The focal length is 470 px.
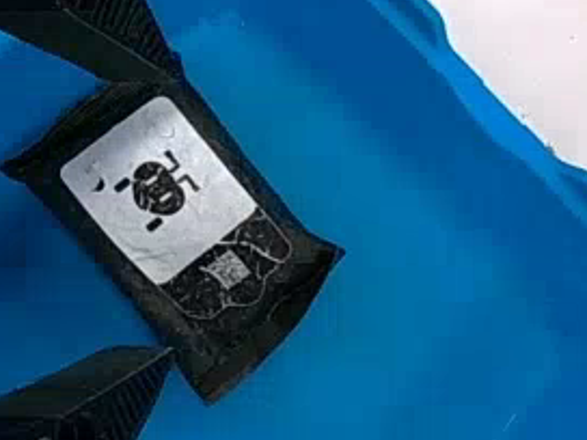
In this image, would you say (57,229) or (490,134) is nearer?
(490,134)

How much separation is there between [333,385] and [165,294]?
9.3 cm

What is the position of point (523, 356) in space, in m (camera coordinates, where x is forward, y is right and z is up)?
(0.252, 0.130, -0.078)

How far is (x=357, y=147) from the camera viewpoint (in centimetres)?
24.8

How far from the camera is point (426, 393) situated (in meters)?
0.240

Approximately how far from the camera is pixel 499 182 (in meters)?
0.209

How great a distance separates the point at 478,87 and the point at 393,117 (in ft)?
0.156

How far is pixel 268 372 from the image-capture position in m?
0.229

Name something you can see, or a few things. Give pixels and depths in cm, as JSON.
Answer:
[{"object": "packet", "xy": [173, 238], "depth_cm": 21.0}]

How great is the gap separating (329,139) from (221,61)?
0.067 metres

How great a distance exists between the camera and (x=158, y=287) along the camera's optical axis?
0.684 feet

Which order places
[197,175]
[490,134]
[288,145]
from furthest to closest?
[288,145]
[197,175]
[490,134]

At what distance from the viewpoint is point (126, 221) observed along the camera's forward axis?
20.9 centimetres

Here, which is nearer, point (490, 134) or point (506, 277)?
point (490, 134)

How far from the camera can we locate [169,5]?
0.221 metres

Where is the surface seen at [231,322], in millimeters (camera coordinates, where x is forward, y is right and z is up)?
(211, -26, -45)

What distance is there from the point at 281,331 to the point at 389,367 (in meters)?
0.066

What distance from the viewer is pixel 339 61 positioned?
22.6 cm
